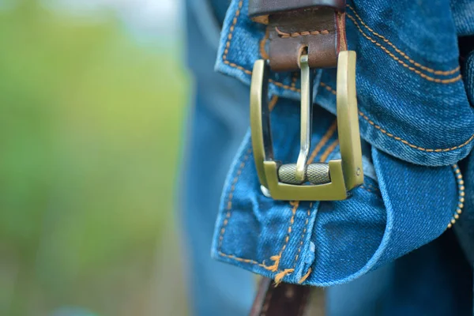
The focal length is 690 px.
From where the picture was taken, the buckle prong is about 27.8 centimeters away.
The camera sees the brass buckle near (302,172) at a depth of 27.8 centimeters.
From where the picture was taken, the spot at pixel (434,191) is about 28.8 centimeters away.
